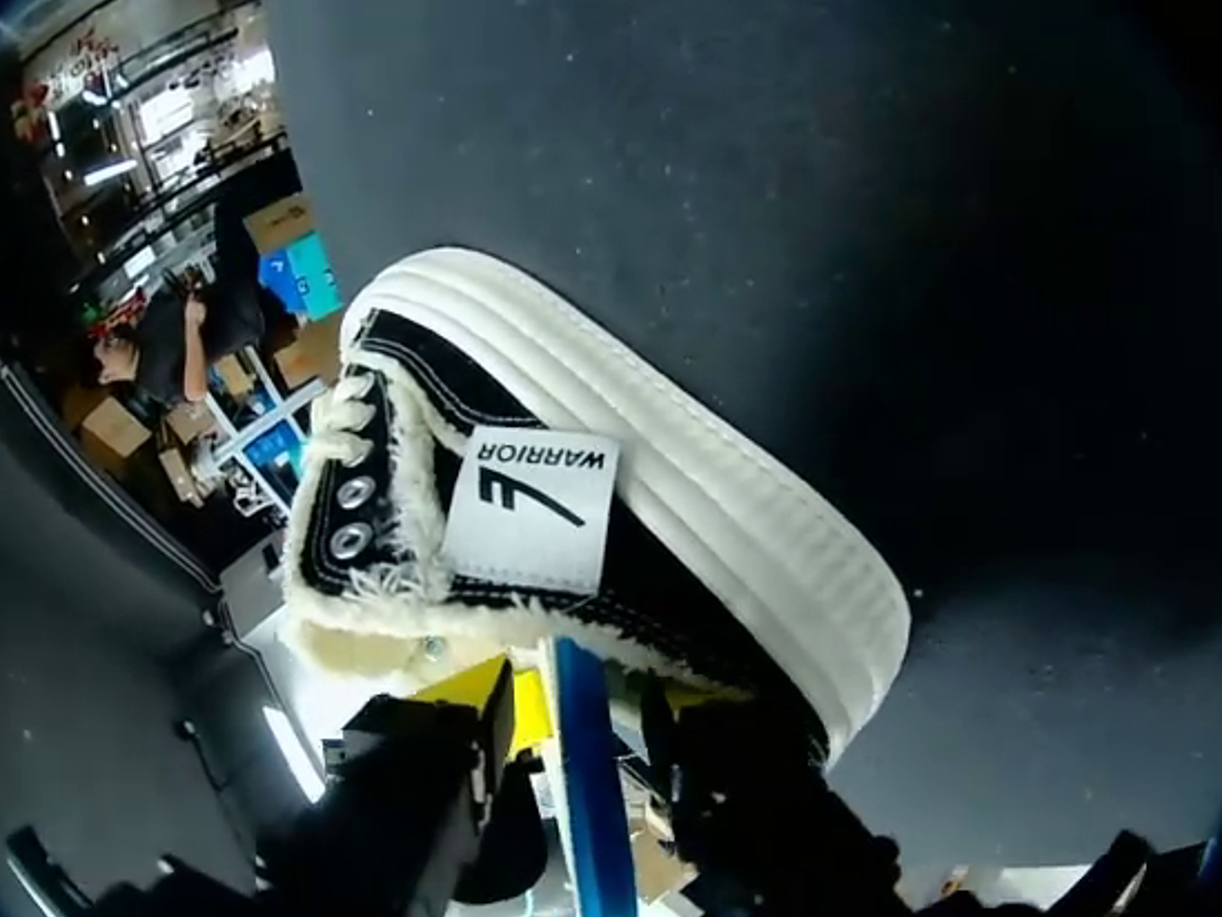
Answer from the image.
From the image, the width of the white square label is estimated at 4 cm.
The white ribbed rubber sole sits 9 cm from the camera.
